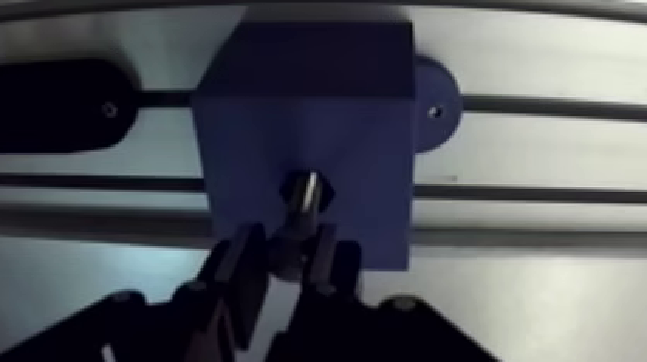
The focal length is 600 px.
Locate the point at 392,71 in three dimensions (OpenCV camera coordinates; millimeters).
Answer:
(23, -38, 201)

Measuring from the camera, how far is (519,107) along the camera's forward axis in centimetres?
26.1

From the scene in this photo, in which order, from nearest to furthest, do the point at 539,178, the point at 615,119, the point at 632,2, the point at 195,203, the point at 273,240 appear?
the point at 273,240, the point at 632,2, the point at 615,119, the point at 539,178, the point at 195,203

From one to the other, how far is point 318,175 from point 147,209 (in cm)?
14.8

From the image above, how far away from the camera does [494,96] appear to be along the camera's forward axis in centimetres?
26.0

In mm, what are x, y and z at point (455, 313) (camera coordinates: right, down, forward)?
(74, 75, 325)

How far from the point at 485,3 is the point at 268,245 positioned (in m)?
0.138

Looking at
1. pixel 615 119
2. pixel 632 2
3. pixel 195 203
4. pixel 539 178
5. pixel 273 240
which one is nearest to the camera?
pixel 273 240

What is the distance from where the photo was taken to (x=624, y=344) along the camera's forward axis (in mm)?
328

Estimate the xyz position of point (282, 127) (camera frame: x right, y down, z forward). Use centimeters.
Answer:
(-1.4, -1.8, 19.6)

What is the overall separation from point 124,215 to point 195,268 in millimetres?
51

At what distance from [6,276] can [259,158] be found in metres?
0.247

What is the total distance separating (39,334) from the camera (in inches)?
4.61

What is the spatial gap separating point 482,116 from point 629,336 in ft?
0.602

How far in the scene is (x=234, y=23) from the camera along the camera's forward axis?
249 mm

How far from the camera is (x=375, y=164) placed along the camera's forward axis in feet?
0.656

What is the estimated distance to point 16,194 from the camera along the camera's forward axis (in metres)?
0.321

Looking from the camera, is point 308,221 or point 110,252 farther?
point 110,252

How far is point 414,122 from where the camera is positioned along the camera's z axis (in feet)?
0.621

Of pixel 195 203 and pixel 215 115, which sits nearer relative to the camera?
pixel 215 115

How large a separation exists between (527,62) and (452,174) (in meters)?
0.066

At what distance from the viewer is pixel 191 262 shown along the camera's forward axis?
0.317m

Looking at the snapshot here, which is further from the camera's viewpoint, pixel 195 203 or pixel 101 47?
pixel 195 203
